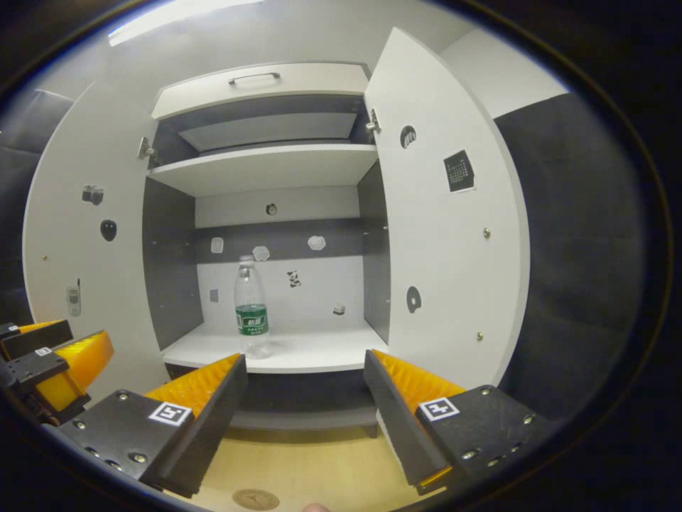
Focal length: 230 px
point column 425, row 308 depth value (inches): 11.0
distance between point column 382, row 188 and point column 425, row 308 (inches): 11.4
point column 155, row 249 depth (from camera) (inches): 14.2
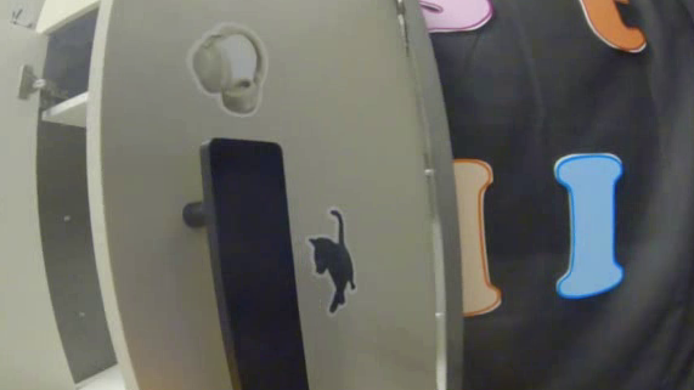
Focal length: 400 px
point column 529, row 362 depth value (inches): 24.5
distance between point column 478, row 357 and point column 566, row 374 (inches): 8.0
point column 478, row 357 depth (from camera) (inches): 25.2
